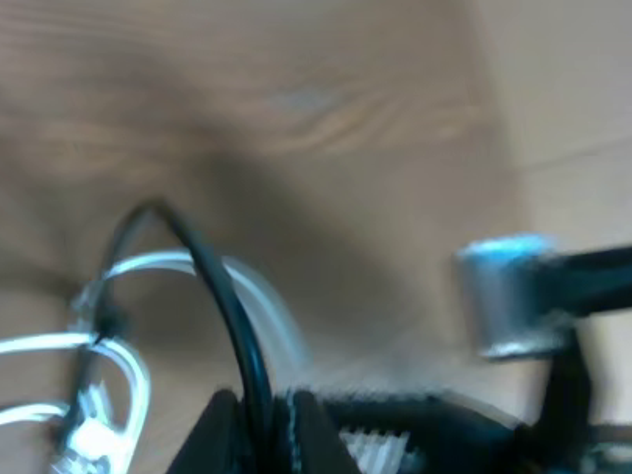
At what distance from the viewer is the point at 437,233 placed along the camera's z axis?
0.545 m

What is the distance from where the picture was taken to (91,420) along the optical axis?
224 mm

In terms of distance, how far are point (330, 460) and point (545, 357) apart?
122mm

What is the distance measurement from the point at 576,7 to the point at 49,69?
2.400 ft

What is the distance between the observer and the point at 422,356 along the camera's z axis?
1.539 ft

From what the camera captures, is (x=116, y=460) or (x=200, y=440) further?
(x=116, y=460)

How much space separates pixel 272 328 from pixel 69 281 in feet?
0.449

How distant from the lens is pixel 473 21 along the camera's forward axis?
2.572 ft

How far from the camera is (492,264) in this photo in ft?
0.565

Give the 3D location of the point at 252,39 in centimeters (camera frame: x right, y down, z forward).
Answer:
(-4.7, -14.4, 36.8)

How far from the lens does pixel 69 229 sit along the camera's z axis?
0.233 metres

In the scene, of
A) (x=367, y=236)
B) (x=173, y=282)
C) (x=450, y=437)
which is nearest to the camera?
(x=450, y=437)

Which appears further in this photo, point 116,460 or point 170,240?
point 170,240

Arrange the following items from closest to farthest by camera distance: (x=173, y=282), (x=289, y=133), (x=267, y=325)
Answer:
(x=173, y=282) → (x=267, y=325) → (x=289, y=133)

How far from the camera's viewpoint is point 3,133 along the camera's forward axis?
21.7 centimetres

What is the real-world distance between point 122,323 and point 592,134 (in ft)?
2.380

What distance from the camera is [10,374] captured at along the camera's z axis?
20.0 cm

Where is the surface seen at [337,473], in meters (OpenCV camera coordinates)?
(0.003, 0.030, 0.064)

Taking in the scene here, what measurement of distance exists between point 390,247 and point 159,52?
0.855 feet

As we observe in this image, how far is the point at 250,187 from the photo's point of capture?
0.336 m

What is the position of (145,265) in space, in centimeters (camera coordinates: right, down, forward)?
(-9.0, 1.5, 26.2)

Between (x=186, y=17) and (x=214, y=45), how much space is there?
0.083ft

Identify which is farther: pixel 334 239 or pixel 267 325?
pixel 334 239
